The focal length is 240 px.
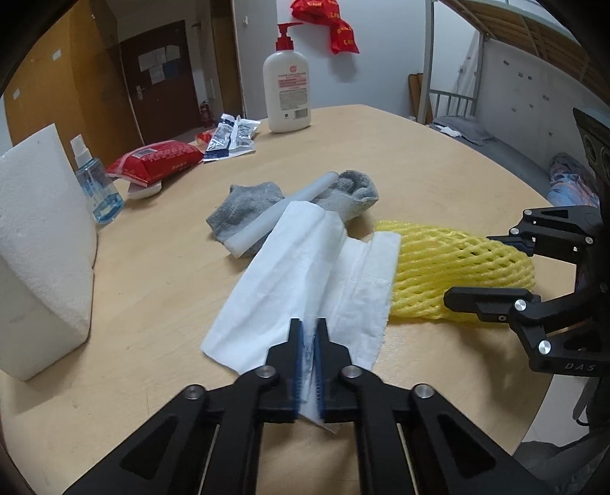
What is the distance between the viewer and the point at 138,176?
8.17 inches

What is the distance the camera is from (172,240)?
189 mm

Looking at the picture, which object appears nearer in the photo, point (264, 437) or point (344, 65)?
point (264, 437)

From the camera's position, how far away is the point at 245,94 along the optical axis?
66.00 inches

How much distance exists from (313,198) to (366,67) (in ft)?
6.447

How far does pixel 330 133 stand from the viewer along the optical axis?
13.34 inches

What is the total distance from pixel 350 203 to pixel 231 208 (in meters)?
0.096

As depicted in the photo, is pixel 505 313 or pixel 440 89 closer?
pixel 505 313

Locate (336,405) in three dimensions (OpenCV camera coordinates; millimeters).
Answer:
(10, 46, 66)

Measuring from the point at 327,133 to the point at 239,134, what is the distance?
141mm

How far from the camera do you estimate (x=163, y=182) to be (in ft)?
0.886

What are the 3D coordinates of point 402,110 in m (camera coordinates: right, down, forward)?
(0.956, -1.539, 1.827)

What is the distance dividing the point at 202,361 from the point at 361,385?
0.312 feet

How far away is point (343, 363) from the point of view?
8.4 cm

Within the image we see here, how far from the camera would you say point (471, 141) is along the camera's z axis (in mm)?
1069

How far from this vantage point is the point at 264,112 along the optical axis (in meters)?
1.571

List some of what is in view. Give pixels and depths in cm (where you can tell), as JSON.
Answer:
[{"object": "white paper tissue", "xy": [305, 281], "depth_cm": 12.6}, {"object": "round wooden table", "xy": [438, 159], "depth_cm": 28.1}, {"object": "yellow foam net sleeve", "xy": [458, 267]}]

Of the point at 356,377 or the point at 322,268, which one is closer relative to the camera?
the point at 356,377
